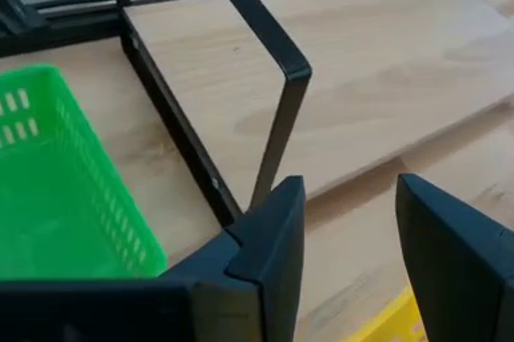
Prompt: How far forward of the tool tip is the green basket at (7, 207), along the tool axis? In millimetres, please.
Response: 132 mm more.

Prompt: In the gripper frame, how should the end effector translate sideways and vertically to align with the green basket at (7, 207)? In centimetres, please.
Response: It's 19.7 cm to the left and 8.6 cm down.

